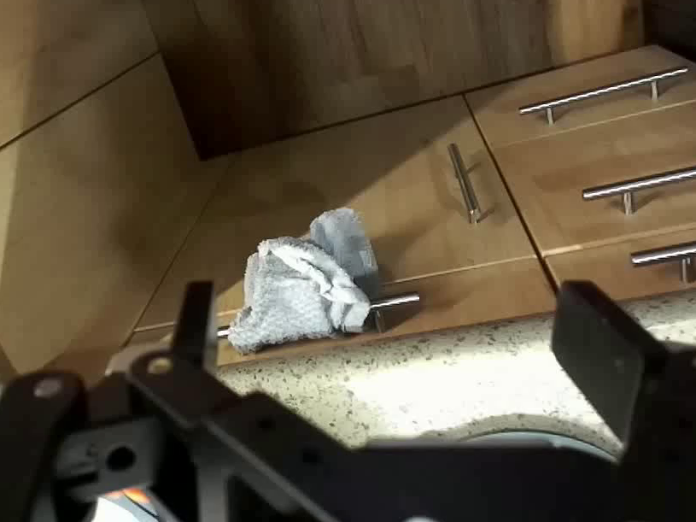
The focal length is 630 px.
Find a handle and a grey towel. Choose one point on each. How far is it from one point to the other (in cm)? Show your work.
Handle: at (401, 301), depth ≈ 51.3 cm
Grey towel: at (303, 291), depth ≈ 53.2 cm
Gap across the image ≈ 8.0 cm
Depth gap = 53.2 − 51.3 = 1.9 cm
Distance = √(gap across the image² + depth gap²) = √(8.0² + 1.9²) = 8.2 cm
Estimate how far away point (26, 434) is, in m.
0.096
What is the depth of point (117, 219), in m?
0.859
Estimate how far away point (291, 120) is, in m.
1.233
